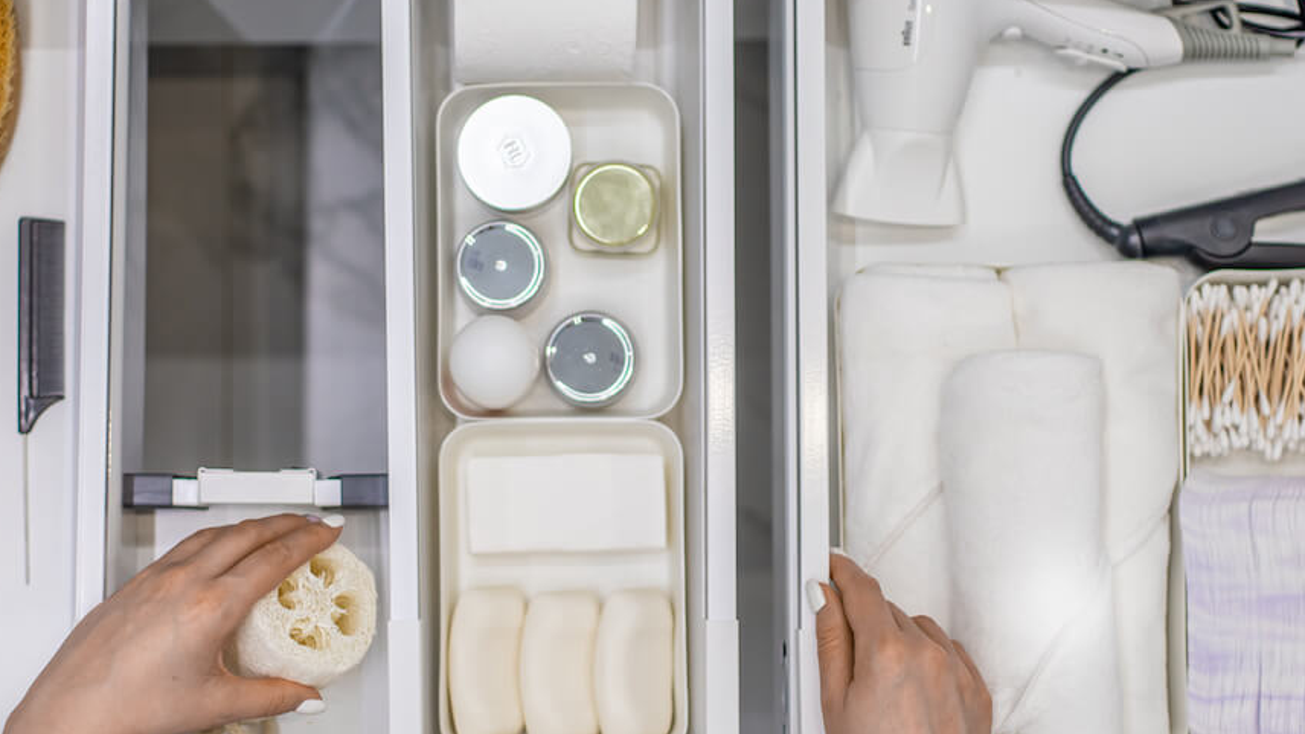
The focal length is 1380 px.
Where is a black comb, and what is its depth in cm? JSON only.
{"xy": [38, 318], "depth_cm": 68.9}
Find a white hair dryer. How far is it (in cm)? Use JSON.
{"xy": [944, 32], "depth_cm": 67.9}
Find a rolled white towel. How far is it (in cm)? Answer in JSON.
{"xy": [1131, 452], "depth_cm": 66.1}
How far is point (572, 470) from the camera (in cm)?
68.9
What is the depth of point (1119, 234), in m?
0.704
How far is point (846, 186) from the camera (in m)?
0.705
